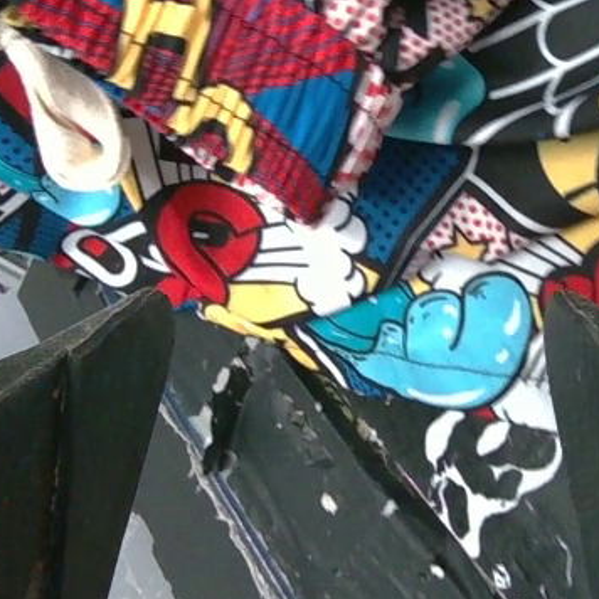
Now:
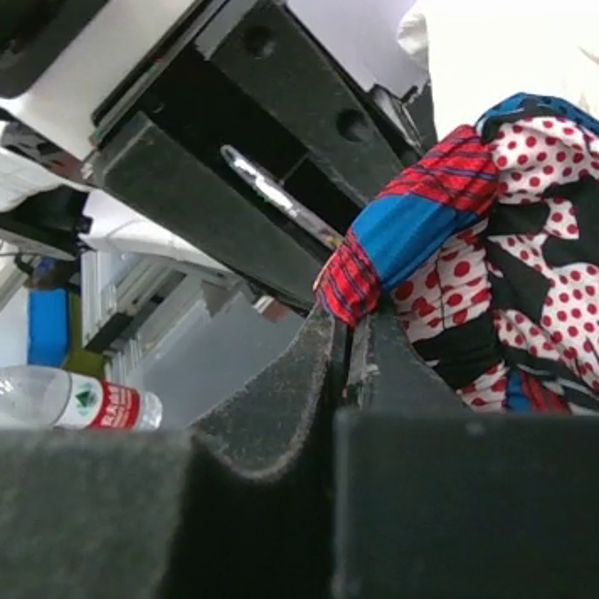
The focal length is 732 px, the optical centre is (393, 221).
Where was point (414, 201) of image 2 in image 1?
moved
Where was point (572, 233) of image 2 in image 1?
moved
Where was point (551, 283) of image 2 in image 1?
moved
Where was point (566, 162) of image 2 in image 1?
moved
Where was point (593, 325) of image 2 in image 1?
moved
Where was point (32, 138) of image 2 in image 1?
out of view
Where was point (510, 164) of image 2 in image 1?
moved
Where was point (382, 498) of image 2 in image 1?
on the gripper
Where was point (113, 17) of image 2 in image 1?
out of view
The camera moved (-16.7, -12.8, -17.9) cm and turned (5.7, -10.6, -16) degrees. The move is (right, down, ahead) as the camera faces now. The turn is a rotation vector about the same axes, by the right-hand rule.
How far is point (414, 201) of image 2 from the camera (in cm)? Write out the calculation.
In image 1: it moved, so can't triangulate
Depth ≈ 13.9 cm
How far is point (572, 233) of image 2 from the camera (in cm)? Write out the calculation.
In image 1: it moved, so can't triangulate
Depth ≈ 14.8 cm
